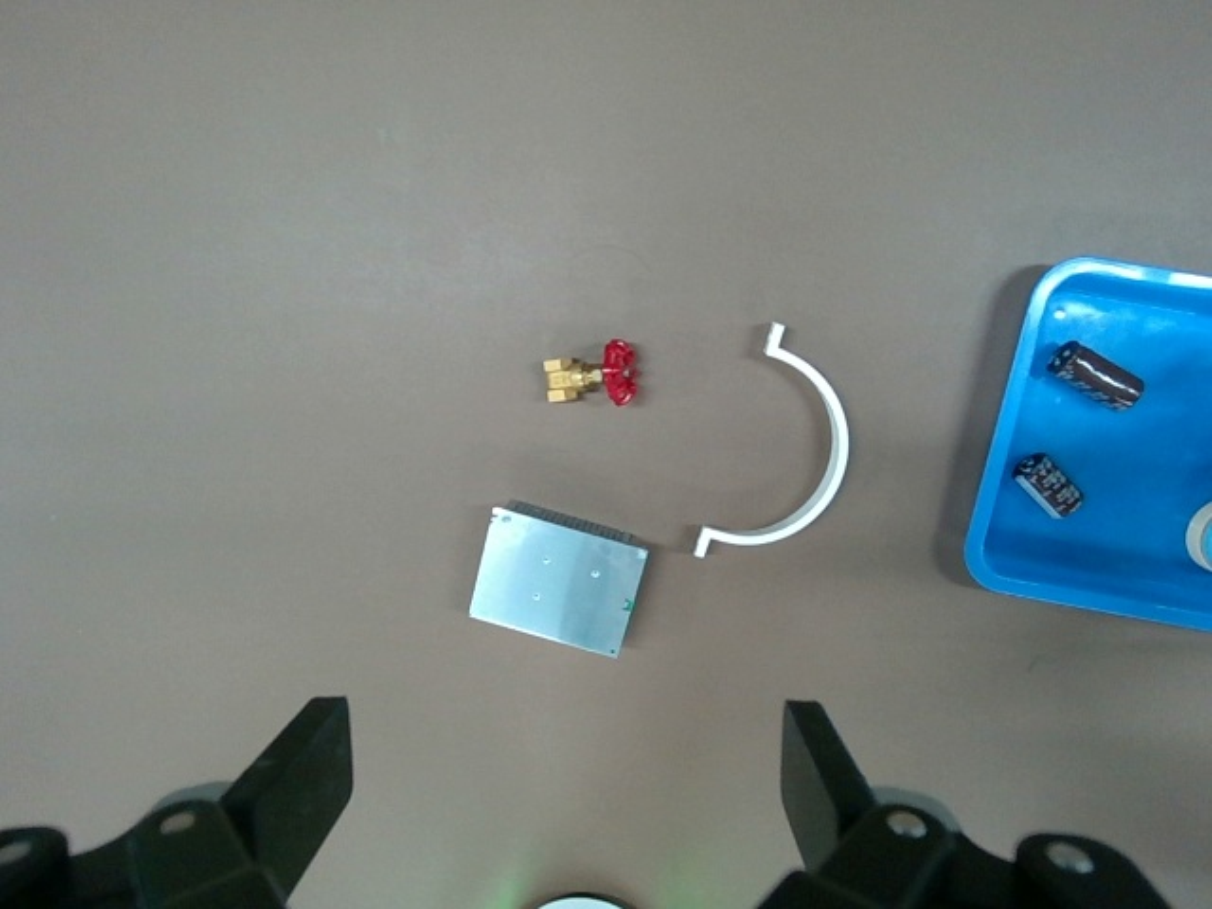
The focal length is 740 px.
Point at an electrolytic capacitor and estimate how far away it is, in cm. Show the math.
Position in the image: (1087, 370)
Endpoints: (1055, 352), (1136, 400)
Size in pixels = √((1136 − 1055)² + (400 − 352)²) = 94 px
Real size ≈ 6.9 cm
Distance from the camera = focal length × real size ÷ size in pixels = 740 × 6.9 ÷ 94 = 54.3 cm
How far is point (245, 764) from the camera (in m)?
0.70
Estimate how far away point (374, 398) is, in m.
0.63
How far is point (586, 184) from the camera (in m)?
0.58
